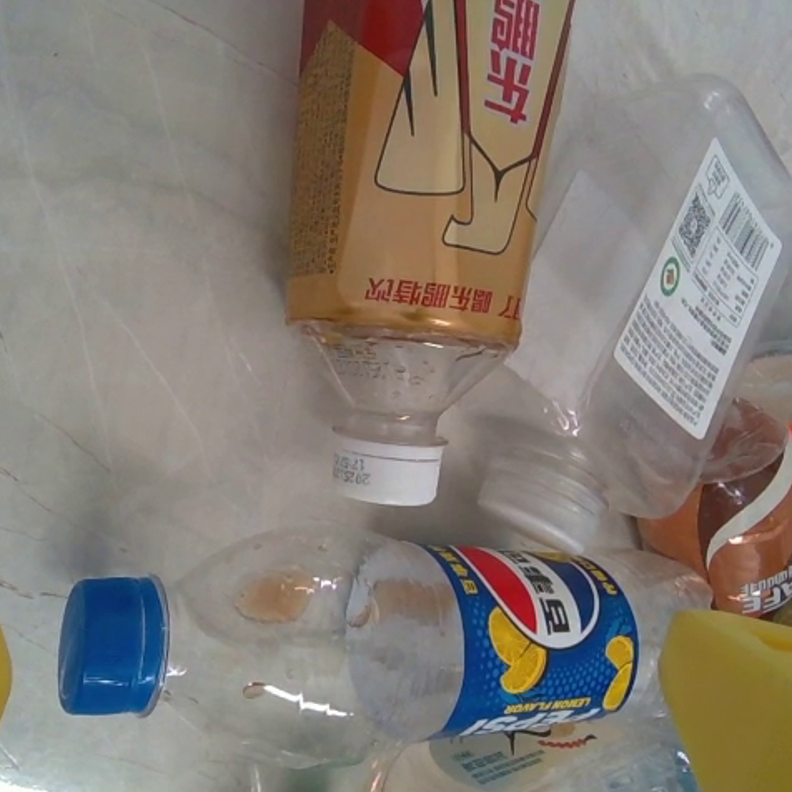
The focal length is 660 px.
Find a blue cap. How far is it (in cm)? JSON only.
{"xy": [113, 631], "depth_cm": 14.3}
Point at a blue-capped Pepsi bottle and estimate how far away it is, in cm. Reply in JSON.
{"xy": [310, 648], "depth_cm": 15.5}
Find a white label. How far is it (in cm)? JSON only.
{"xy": [694, 310], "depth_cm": 22.3}
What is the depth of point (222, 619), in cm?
15.3
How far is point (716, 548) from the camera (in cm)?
24.8
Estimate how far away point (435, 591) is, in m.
0.176
